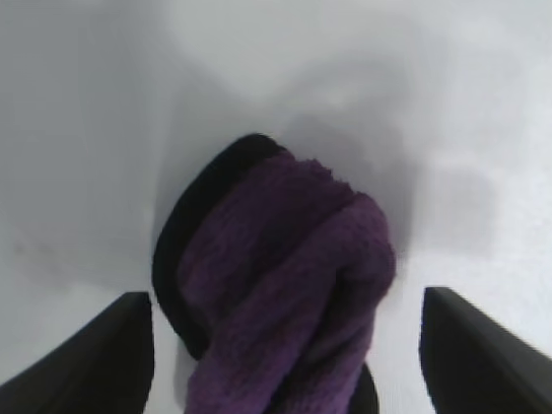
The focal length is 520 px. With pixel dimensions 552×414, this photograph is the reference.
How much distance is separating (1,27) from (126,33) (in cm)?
3.7

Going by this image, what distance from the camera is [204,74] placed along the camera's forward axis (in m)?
0.14

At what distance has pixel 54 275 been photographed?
16.5cm

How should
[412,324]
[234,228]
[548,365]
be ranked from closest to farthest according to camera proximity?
[548,365]
[234,228]
[412,324]

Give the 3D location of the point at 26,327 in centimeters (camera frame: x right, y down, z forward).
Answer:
(-8.1, 3.9, 17.2)

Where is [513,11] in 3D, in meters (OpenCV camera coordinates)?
(0.057, -0.047, 0.126)

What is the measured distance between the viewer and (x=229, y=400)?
13.0 centimetres

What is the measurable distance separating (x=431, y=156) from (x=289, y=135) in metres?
0.04

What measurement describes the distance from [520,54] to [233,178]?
7.6 centimetres

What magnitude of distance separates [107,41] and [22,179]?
0.165 ft

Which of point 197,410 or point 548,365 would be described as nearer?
point 548,365

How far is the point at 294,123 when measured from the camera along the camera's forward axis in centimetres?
13.8

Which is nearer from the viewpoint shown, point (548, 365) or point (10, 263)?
point (548, 365)

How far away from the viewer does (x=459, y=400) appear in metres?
0.10

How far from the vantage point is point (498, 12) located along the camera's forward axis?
0.413ft

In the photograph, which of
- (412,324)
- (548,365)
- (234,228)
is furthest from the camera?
(412,324)

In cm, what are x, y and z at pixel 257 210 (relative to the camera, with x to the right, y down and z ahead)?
(-0.4, 0.1, 12.2)

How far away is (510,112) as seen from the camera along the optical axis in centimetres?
13.1

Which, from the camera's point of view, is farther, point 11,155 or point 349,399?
point 11,155

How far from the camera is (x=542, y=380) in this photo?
0.08 m

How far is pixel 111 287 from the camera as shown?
16.3 centimetres

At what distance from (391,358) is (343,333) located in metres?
0.04
